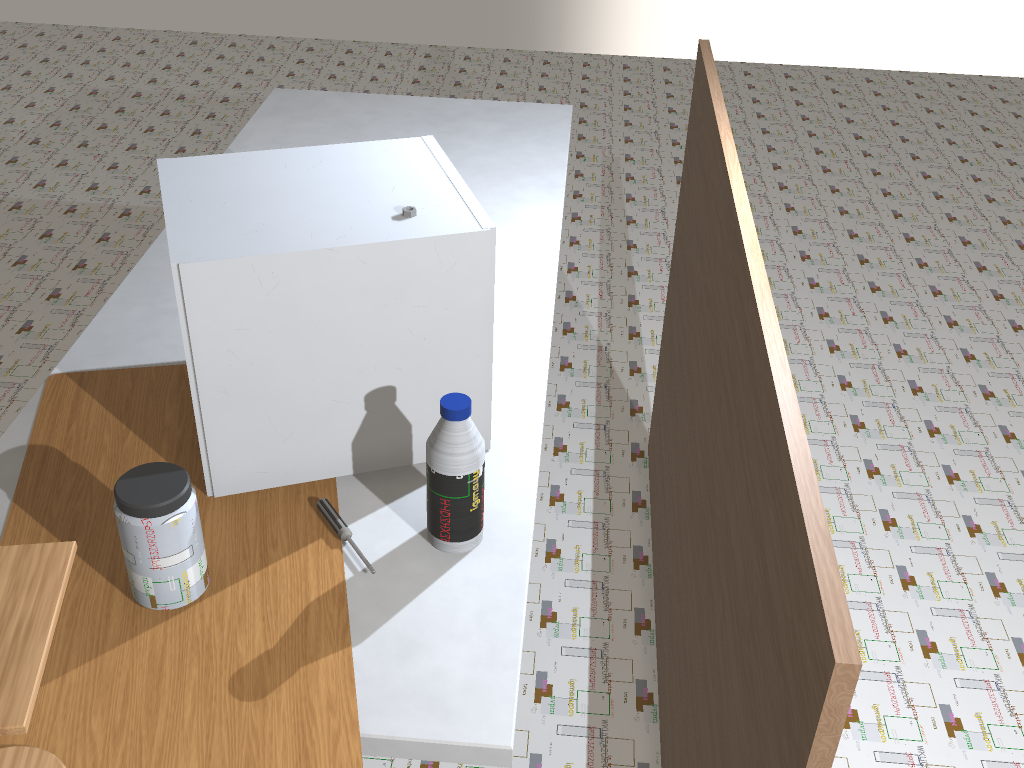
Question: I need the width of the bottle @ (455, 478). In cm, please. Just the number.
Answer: 5.7

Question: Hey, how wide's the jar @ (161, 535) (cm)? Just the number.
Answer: 7.0

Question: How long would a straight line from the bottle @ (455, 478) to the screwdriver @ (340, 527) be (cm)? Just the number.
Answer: 14.5

